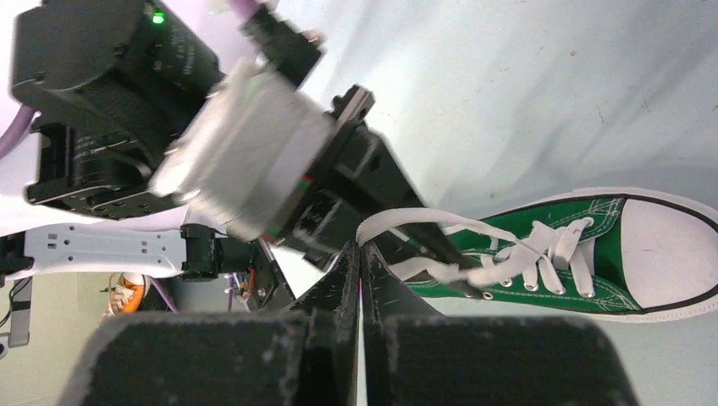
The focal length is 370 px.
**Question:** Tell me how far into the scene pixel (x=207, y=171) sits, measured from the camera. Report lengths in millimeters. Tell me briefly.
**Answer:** The camera is separated from pixel (x=207, y=171) by 100 mm.

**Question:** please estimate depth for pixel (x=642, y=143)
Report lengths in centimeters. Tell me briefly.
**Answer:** Pixel (x=642, y=143) lies at roughly 26.5 cm from the camera.

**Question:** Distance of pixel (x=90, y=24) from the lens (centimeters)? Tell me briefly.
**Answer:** The estimated depth of pixel (x=90, y=24) from the camera is 13.6 cm.

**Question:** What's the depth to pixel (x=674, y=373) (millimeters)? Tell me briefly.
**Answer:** Pixel (x=674, y=373) is at a depth of 245 mm.

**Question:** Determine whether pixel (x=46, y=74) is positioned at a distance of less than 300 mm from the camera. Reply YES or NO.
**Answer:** YES.

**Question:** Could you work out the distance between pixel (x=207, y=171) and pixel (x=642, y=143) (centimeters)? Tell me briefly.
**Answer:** In the real scene, pixel (x=207, y=171) and pixel (x=642, y=143) are separated by 30.0 cm, point to point.

